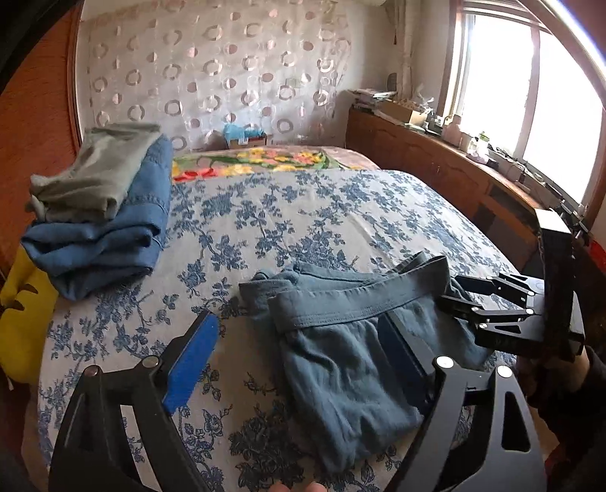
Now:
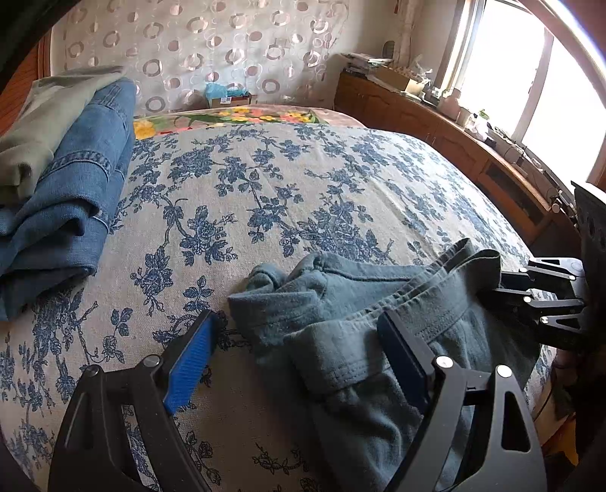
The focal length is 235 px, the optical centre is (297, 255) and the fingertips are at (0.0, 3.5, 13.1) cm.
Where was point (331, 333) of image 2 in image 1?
[290, 297]
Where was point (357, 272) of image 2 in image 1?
[326, 274]
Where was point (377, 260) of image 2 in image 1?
[343, 269]
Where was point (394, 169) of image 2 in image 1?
[374, 203]
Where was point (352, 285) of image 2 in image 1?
[319, 281]
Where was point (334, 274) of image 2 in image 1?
[307, 275]
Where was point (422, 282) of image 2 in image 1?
[371, 281]
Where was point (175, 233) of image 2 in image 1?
[207, 252]
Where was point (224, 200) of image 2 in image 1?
[240, 231]
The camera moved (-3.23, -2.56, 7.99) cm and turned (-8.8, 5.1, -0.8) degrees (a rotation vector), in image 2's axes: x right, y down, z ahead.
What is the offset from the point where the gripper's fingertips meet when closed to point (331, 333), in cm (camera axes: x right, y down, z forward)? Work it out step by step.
In image 1: (290, 297)
Lens distortion: small
With the camera's turn undone = (290, 297) rotated by (8.8, -5.1, 0.8) degrees = (269, 260)
Disparity in y = 260 - 333 = -73 px
Pixels from centre = 260 - 255 = 5 px
Depth = (focal length · move down - pixels from centre · move ahead) / disparity = (235 · (-2.56) - 5 · 7.99) / (-73) = (-601.6 - 39.95) / (-73) = -641.55 / (-73) = 8.8 cm
Right of the camera ≈ 1.3 cm
Down from the camera ≈ 3.1 cm
Offset = (right, down, depth) - fingertips = (1.3, 3.1, 8.8) - (0.0, 3.5, 13.1) = (1.3, -0.4, -4.3) cm
Would the fingertips close on that exact spot? maybe
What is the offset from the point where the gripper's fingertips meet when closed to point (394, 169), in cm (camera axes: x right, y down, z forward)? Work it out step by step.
In image 1: (374, 203)
Lens distortion: too large to triangulate
Estimated depth ≈ 26.9 cm
Right of the camera ≈ 12.5 cm
Down from the camera ≈ -11.0 cm
Offset = (right, down, depth) - fingertips = (12.5, -11.0, 26.9) - (0.0, 3.5, 13.1) = (12.5, -14.5, 13.8) cm
Would the fingertips close on that exact spot? no
